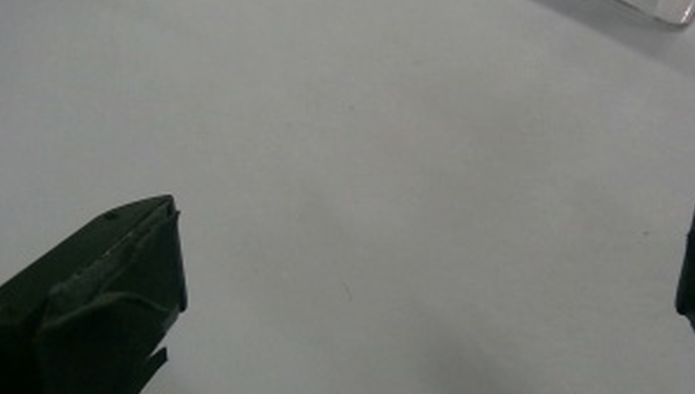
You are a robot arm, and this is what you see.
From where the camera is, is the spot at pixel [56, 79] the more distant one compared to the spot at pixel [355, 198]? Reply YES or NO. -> YES
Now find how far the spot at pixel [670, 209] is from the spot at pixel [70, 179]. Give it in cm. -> about 22.6 cm
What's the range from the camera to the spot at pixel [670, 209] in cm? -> about 17.0 cm
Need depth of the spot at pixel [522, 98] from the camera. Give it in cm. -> about 20.1 cm
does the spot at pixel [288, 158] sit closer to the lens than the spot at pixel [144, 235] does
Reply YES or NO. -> NO
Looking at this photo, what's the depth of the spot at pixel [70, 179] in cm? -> about 20.5 cm
